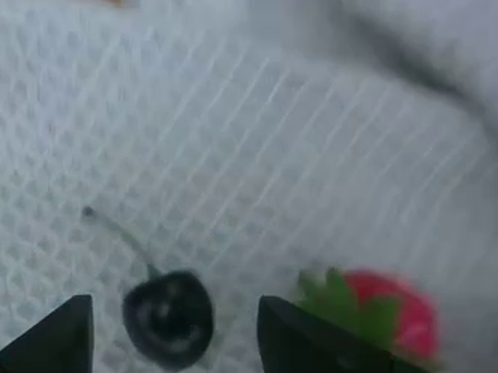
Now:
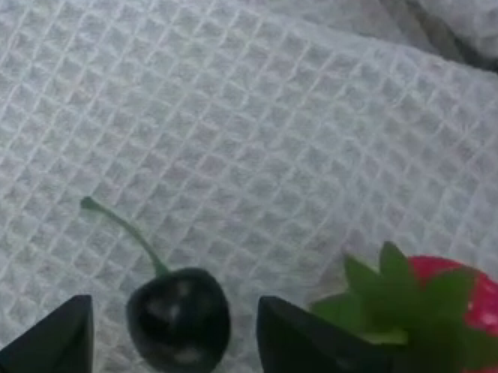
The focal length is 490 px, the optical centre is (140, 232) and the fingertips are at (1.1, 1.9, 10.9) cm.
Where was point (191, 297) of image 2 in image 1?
[179, 296]
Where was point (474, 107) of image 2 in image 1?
[433, 129]
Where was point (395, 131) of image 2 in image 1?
[362, 152]
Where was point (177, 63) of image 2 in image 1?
[170, 87]
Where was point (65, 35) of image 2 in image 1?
[68, 60]
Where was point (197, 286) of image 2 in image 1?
[184, 287]
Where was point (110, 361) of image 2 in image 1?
[107, 353]
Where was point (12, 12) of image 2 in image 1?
[21, 40]
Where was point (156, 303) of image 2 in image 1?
[148, 301]
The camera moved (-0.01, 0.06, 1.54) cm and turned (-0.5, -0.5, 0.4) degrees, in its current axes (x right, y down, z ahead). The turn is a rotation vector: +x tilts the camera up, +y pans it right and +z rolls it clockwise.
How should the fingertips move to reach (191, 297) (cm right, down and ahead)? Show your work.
In image 1: (179, 296)
Lens distortion: small
Corrected for the turn = (179, 296) rotated by (0.5, 0.5, -0.4) degrees = (184, 291)
Parallax in x = 184 - 191 = -7 px, too small to triangulate
Depth by eye ≈ 11.3 cm
Right of the camera = (x - centre x) × depth / focal length = (191 - 140) × 11.3 / 490 = 1.2 cm
Down from the camera = (y - centre y) × depth / focal length = (297 - 232) × 11.3 / 490 = 1.5 cm
Offset = (right, down, depth) - fingertips = (1.2, 1.5, 11.3) - (1.1, 1.9, 10.9) = (0.1, -0.4, 0.4) cm
Would the fingertips close on that exact spot? yes
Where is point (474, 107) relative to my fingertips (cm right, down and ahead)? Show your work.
In image 1: (433, 129)
Lens distortion: small
Corrected for the turn = (433, 129) rotated by (0.5, 0.5, -0.4) degrees = (439, 122)
Parallax in x = 439 - 474 = -35 px
Pixels from centre = 439 - 140 = 299 px
Depth = (focal length × move right - pixels from centre × move ahead) / parallax = (490 × (-0.01) - 299 × 1.54) / (-35) = (-4.9 - 460.46) / (-35) = -465.36 / (-35) = 13.3 cm
Right of the camera ≈ 9.2 cm
Down from the camera ≈ -3.5 cm
Offset = (right, down, depth) - fingertips = (9.2, -3.5, 13.3) - (1.1, 1.9, 10.9) = (8.1, -5.4, 2.4) cm
Would the fingertips close on that exact spot? no
